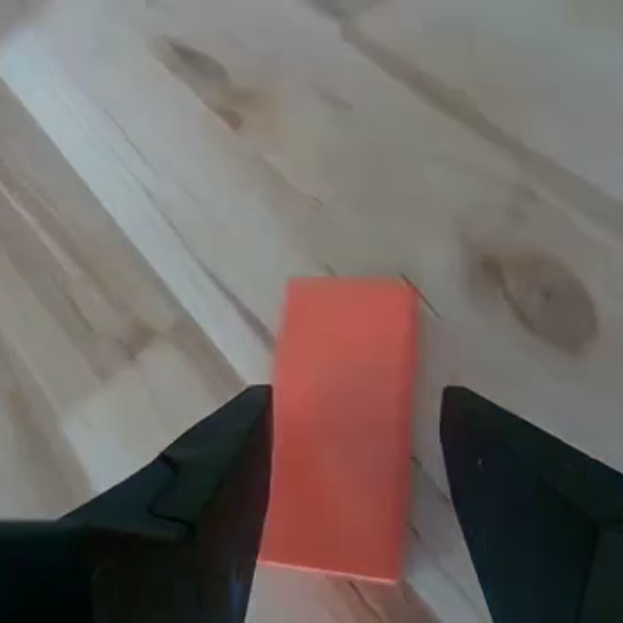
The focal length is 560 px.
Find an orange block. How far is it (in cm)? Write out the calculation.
Position in the image: (343, 366)
Opposite edges: (331, 573), (353, 280)
Span in the image = sqrt((353 - 331)^2 + (573 - 280)^2) = 294 px
Actual span: about 6.0 cm
Depth = focal length * actual span / span in the image = 560 * 6.0 / 294 = 11.4 cm
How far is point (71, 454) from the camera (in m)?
0.141
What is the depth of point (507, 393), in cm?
12.2
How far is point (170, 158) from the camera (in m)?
0.170
